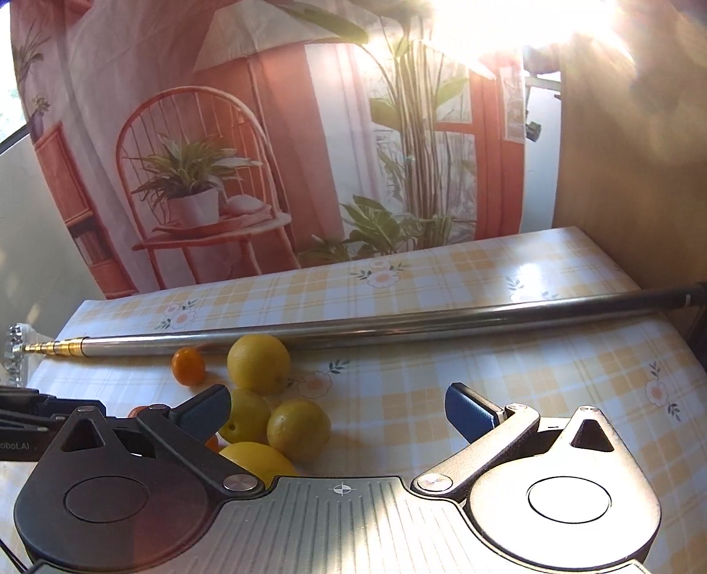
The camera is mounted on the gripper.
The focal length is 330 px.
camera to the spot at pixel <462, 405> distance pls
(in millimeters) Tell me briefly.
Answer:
112 mm from the camera.
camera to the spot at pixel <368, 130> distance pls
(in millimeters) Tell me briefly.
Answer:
560 mm from the camera.
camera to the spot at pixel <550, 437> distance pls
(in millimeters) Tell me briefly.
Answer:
73 mm from the camera.
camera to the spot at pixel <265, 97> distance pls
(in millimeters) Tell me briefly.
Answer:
526 mm from the camera.
